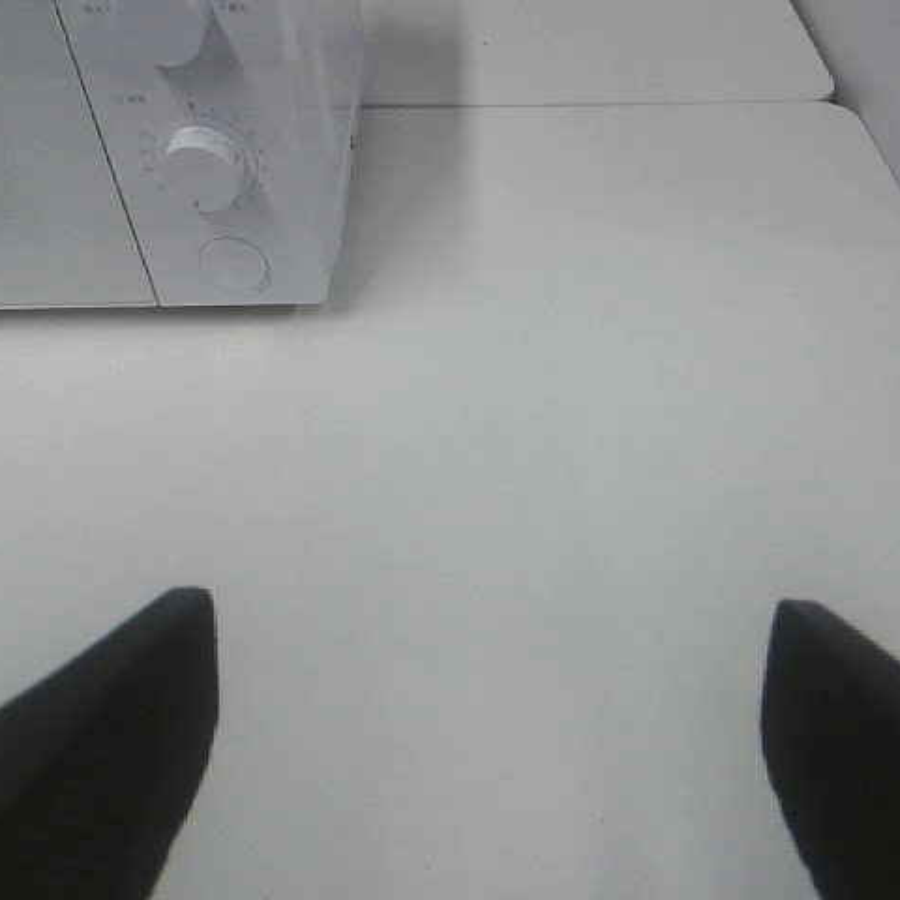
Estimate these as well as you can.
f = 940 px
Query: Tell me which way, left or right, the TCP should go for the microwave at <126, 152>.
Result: left
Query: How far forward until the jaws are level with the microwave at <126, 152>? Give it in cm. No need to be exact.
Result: 36 cm
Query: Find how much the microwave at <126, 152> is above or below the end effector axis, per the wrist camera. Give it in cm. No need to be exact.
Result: 3 cm up
